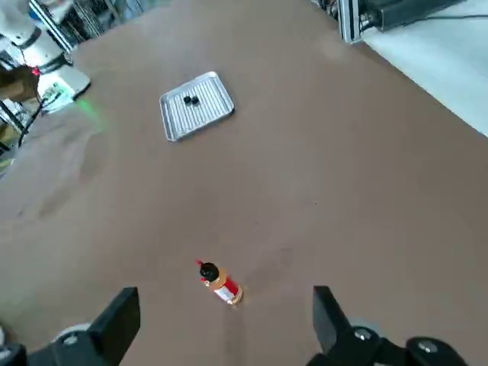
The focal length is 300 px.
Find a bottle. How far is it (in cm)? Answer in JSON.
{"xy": [216, 278], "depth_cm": 40.2}
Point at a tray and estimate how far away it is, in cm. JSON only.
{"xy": [184, 117], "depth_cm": 83.1}
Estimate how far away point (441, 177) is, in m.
0.479
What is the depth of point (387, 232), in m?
0.451
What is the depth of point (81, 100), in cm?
117.7
